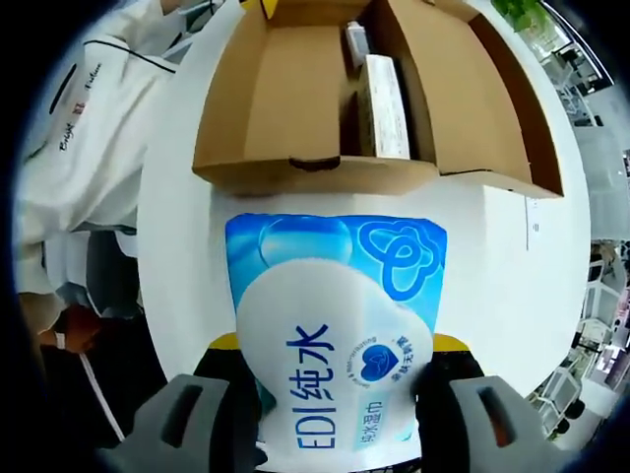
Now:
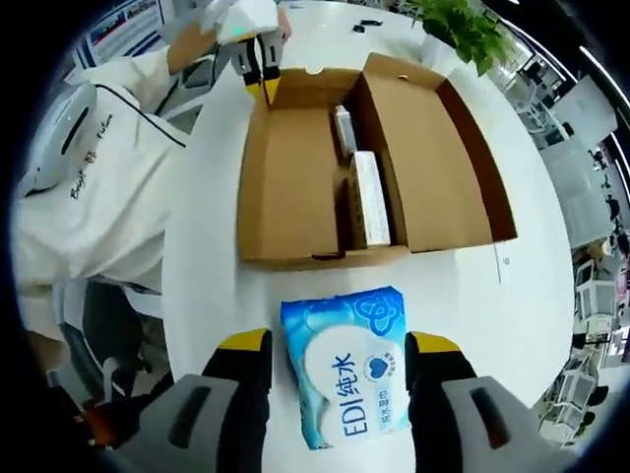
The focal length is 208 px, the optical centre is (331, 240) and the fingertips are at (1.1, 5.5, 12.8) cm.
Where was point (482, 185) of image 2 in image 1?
[524, 127]
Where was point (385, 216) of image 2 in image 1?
[404, 126]
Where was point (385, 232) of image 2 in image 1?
[403, 144]
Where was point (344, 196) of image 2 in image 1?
[353, 111]
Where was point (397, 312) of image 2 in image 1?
[434, 262]
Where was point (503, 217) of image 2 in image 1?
[548, 167]
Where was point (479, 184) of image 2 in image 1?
[520, 125]
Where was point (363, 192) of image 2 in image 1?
[375, 96]
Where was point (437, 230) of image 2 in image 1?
[474, 155]
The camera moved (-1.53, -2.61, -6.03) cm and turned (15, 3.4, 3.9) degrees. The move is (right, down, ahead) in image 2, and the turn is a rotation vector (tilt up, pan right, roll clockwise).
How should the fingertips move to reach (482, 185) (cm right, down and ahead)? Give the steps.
Match in image 1: (524, 127)
Lens distortion: too large to triangulate
Estimated depth ≈ 22.6 cm
Right of the camera ≈ 21.1 cm
Down from the camera ≈ -7.6 cm
From the fingertips = (right, down, depth) − fingertips = (21.1, -7.6, 22.6) − (1.1, 5.5, 12.8) = (20.0, -13.1, 9.8) cm
Is that point where the fingertips would close? no
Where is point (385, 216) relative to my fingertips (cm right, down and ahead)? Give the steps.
Match in image 1: (404, 126)
Lens distortion: too large to triangulate
Estimated depth ≈ 21.6 cm
Right of the camera ≈ 5.8 cm
Down from the camera ≈ -2.6 cm
From the fingertips = (right, down, depth) − fingertips = (5.8, -2.6, 21.6) − (1.1, 5.5, 12.8) = (4.7, -8.1, 8.8) cm
Is that point where the fingertips would close? no
